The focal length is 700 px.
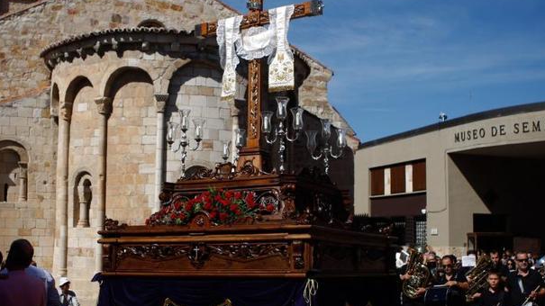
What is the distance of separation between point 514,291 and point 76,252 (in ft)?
39.0

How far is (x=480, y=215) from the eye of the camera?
26.3 metres

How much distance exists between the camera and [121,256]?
28.2 ft

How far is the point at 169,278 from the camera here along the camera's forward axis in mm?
8220

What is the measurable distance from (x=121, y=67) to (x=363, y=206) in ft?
50.7

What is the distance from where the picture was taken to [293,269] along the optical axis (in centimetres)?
732

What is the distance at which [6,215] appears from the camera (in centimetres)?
2050

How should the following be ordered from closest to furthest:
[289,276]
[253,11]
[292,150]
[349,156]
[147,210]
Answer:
[289,276] < [253,11] < [147,210] < [292,150] < [349,156]

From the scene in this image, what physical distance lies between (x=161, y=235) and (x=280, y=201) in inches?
58.1

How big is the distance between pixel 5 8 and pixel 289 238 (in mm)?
25537

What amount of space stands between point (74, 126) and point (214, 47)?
14.9ft

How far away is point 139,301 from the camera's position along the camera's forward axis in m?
8.40

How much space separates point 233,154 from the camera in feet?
57.7

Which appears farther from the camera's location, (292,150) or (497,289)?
(292,150)

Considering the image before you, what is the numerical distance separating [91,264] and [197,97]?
205 inches

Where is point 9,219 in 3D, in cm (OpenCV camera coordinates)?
(-776, 195, 2046)

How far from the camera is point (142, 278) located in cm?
839

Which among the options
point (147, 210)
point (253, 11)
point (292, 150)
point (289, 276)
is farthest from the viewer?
point (292, 150)

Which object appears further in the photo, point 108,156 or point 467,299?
point 108,156

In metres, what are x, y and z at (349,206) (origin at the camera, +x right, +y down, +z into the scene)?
(1.10, 0.77, 10.08)

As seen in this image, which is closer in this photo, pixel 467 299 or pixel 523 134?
pixel 467 299

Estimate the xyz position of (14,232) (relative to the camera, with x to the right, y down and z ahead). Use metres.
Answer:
(-7.58, 2.34, 20.40)

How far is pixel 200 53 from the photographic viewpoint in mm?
18496
